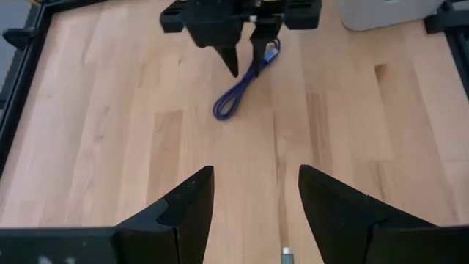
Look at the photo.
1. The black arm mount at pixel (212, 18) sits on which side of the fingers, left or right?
Left.
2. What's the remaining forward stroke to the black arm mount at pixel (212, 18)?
Around 0.126 m.
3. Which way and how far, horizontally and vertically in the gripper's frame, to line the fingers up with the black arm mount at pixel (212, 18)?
0.031 m left / 0.079 m up.
